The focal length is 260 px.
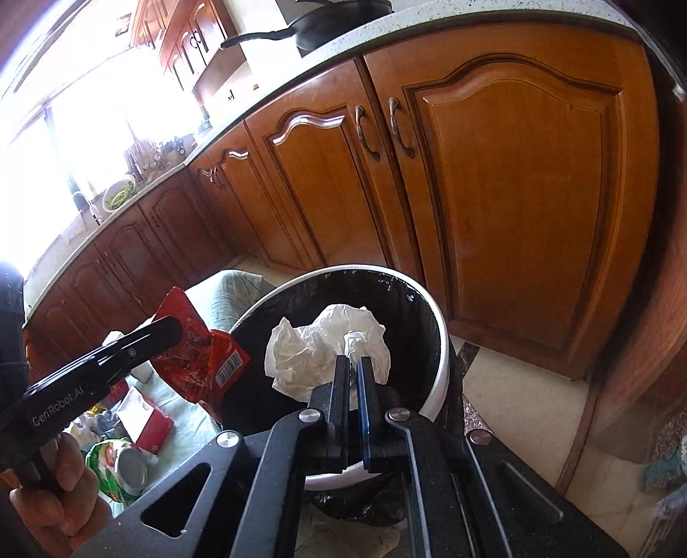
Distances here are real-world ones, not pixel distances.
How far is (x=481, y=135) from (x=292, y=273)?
0.96 metres

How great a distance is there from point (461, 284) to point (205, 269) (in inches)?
57.89

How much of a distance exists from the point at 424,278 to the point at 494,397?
34.7 centimetres

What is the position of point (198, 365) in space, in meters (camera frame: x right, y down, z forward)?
(-0.101, 0.048, 0.153)

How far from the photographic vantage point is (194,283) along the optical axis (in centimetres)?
143.3

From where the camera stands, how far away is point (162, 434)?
19.4cm

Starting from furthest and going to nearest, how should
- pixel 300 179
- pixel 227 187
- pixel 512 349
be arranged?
pixel 227 187 > pixel 300 179 > pixel 512 349

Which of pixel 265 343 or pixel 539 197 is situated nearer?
pixel 265 343

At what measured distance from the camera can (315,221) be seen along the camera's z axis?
750mm

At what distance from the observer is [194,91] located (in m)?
1.17

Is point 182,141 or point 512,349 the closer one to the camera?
point 512,349

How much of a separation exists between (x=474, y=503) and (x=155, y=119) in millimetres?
2457

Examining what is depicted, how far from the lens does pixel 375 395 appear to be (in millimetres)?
92

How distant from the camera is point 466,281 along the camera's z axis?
0.52 m

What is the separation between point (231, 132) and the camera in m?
0.69

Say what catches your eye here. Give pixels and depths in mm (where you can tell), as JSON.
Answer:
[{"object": "crumpled white tissue", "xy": [317, 343], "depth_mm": 135}, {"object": "green lidded cup", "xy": [117, 468]}]

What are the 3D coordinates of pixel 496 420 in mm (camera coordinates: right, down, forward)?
(348, 299, 502)

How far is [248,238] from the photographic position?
1231 millimetres
